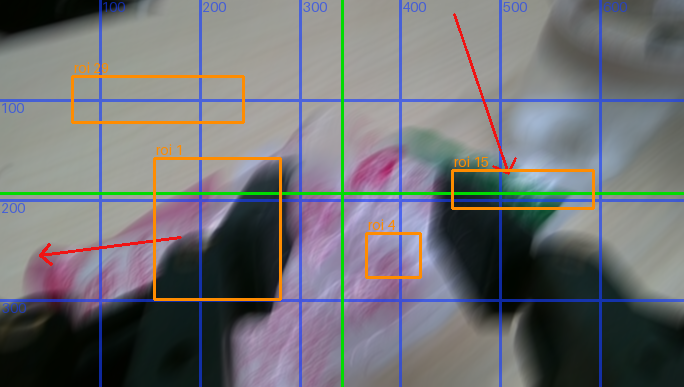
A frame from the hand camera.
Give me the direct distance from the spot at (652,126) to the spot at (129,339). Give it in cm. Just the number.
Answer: 22.4
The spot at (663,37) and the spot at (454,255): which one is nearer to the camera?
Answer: spot at (454,255)
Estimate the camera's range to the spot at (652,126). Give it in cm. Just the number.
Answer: 16.7
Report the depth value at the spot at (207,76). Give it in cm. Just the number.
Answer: 30.8
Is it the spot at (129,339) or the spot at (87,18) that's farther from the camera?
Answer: spot at (87,18)
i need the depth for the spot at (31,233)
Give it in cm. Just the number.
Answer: 20.8
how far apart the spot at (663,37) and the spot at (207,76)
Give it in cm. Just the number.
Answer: 31.5
